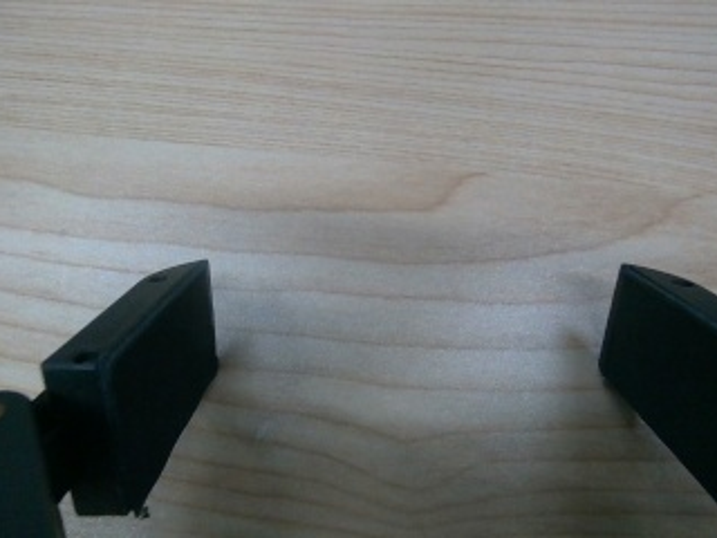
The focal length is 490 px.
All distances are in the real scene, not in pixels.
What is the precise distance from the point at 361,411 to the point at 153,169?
0.09 metres

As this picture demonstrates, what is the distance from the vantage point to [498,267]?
126 millimetres

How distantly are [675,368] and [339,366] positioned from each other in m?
0.07

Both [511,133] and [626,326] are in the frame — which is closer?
[626,326]

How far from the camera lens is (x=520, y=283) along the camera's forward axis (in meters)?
0.12

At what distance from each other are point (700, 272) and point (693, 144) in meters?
0.04

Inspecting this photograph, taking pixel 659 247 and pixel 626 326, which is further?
pixel 659 247

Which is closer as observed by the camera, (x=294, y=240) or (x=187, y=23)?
(x=294, y=240)

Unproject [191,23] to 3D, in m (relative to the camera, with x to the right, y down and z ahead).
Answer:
(-0.058, -0.085, 0.167)

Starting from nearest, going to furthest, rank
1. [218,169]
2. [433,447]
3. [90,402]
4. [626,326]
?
[90,402]
[626,326]
[433,447]
[218,169]

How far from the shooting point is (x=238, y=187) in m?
0.14

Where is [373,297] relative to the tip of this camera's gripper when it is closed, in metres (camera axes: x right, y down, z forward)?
(-0.005, 0.001, 0.012)

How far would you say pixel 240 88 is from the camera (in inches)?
6.05

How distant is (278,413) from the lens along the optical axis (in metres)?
0.11

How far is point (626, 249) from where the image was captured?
126 millimetres

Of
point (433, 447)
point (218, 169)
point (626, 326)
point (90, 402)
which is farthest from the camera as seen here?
point (218, 169)

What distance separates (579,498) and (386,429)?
43mm

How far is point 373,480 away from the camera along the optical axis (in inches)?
4.17

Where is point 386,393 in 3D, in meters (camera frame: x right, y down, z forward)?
(0.007, 0.029, 0.114)

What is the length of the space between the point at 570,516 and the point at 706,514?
27mm

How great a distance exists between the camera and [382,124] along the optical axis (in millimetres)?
147

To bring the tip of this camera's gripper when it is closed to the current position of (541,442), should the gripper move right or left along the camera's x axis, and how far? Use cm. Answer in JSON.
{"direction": "right", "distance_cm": 3.2}

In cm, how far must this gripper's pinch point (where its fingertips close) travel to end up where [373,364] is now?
1.8

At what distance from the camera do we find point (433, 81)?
15.2cm

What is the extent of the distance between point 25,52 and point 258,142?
0.09m

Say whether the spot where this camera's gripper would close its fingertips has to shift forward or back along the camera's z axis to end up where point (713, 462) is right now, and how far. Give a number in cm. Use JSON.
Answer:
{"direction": "back", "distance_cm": 4.4}

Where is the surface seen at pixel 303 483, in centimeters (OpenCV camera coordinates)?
(-1.2, 4.7, 10.6)
